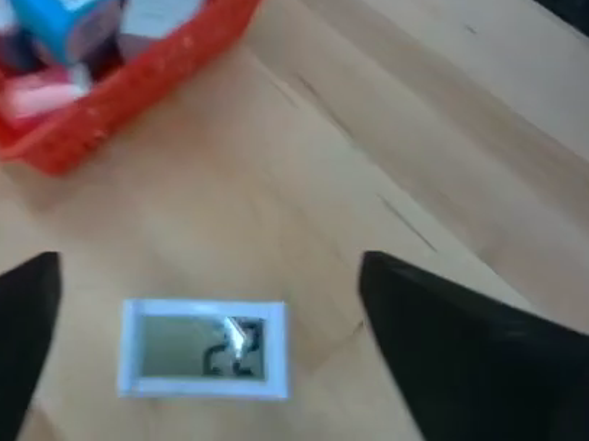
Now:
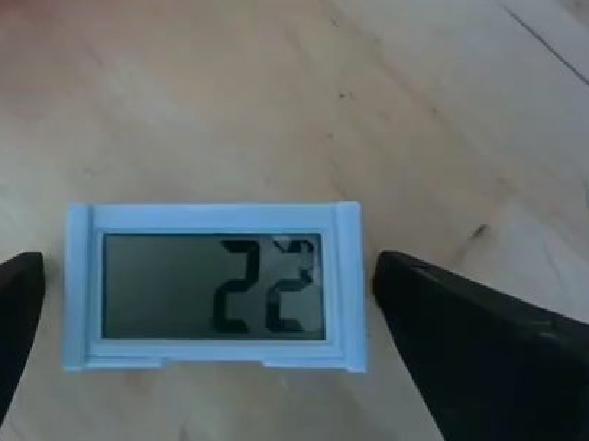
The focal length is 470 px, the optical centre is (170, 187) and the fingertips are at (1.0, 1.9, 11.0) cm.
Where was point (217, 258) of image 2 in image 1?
[207, 332]
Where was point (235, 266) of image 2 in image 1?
[217, 337]
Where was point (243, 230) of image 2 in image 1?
[221, 316]
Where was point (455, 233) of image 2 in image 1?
[348, 324]
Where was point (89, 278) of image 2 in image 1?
[134, 341]
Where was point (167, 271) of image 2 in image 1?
[178, 338]
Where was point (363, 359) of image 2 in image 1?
[286, 391]
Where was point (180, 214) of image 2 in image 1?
[187, 306]
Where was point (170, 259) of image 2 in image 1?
[180, 332]
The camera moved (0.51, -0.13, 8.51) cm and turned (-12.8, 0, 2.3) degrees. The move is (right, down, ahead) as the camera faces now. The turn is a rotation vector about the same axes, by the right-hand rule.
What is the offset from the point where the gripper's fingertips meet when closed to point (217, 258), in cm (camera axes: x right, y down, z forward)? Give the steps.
In image 1: (207, 332)
Lens distortion: small
With the camera's turn undone = (207, 332) rotated by (12.8, 0, -2.3) degrees = (209, 221)
Parallax in y = 221 - 258 = -37 px
Pixels from centre = 221 - 187 = 34 px
Depth = (focal length × move down - pixels from centre × move ahead) / parallax = (470 × (-0.13) - 34 × 8.51) / (-37) = (-61.1 - 289.34) / (-37) = -350.44 / (-37) = 9.5 cm
Right of the camera = (x - centre x) × depth / focal length = (217 - 170) × 9.5 / 470 = 0.9 cm
Down from the camera = (y - centre y) × depth / focal length = (258 - 187) × 9.5 / 470 = 1.4 cm
From the fingertips = (right, down, depth) - fingertips = (0.9, 1.4, 9.5) - (1.0, 1.9, 11.0) = (-0.1, -0.5, -1.5) cm
If I closed now, would that point be between the fingertips? yes
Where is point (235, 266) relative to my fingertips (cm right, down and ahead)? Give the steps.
In image 1: (217, 337)
Lens distortion: small
With the camera's turn undone = (217, 337) rotated by (12.8, 0, -2.3) degrees = (219, 225)
Parallax in y = 225 - 266 = -41 px
Pixels from centre = 225 - 187 = 38 px
Depth = (focal length × move down - pixels from centre × move ahead) / parallax = (470 × (-0.13) - 38 × 8.51) / (-41) = (-61.1 - 323.38) / (-41) = -384.48 / (-41) = 9.4 cm
Right of the camera = (x - centre x) × depth / focal length = (235 - 170) × 9.4 / 470 = 1.3 cm
Down from the camera = (y - centre y) × depth / focal length = (266 - 187) × 9.4 / 470 = 1.6 cm
From the fingertips = (right, down, depth) - fingertips = (1.3, 1.6, 9.4) - (1.0, 1.9, 11.0) = (0.3, -0.3, -1.6) cm
If I closed now, would that point be between the fingertips? yes
